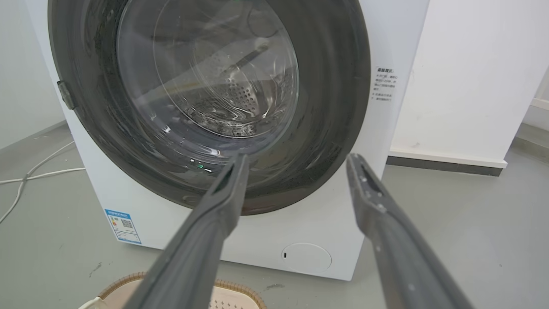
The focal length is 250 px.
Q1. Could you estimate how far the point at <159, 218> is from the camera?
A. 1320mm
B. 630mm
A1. B

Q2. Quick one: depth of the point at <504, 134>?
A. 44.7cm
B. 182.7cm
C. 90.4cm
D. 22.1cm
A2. C

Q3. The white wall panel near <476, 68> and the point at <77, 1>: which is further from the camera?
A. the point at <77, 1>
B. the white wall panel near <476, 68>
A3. B

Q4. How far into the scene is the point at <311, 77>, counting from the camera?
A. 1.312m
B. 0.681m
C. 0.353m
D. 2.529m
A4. C

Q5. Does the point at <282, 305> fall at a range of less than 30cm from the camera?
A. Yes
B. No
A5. B

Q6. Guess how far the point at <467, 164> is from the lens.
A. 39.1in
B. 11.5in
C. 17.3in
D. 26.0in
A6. A

